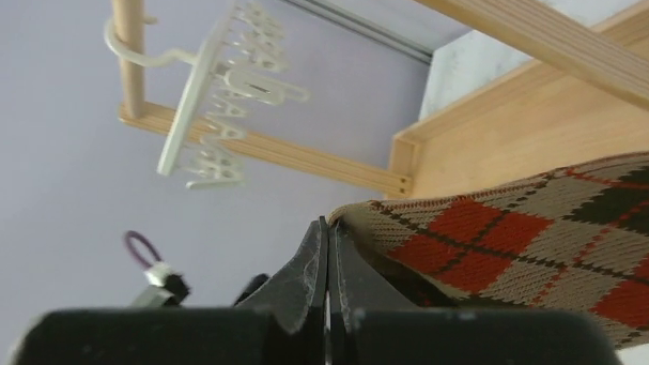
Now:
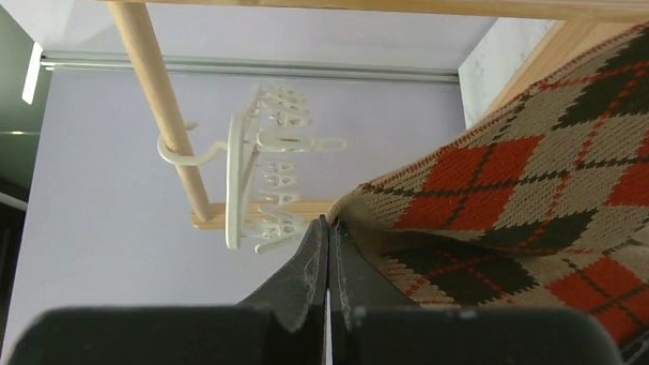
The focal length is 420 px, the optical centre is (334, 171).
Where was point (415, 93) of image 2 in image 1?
[386, 59]
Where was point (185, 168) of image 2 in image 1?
[130, 64]
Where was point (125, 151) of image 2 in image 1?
[59, 7]
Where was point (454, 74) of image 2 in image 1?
[428, 54]
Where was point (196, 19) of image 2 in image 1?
out of view
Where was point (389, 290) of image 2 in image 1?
on the gripper
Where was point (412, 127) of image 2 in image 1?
[371, 92]
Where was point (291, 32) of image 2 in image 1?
out of view
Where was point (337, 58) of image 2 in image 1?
out of view
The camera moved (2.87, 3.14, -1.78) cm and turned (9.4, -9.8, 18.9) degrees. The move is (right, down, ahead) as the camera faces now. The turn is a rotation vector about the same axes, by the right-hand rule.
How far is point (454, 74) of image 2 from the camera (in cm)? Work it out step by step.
In image 1: (428, 54)
Lens distortion: small
Without the rotation = (428, 54) rotated by (-9.4, 9.8, -18.9) degrees = (468, 85)
Disparity in x = 468 - 454 = 14 px
Pixels from centre = 468 - 334 = 134 px
Depth = (focal length × move right - pixels from centre × move ahead) / disparity = (420 × 2.87 - 134 × (-1.78)) / 14 = (1205.4 - (-238.52)) / 14 = 1443.92 / 14 = 103.1 cm
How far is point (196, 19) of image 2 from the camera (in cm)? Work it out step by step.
In image 1: out of view, so can't triangulate
Depth ≈ 82.4 cm
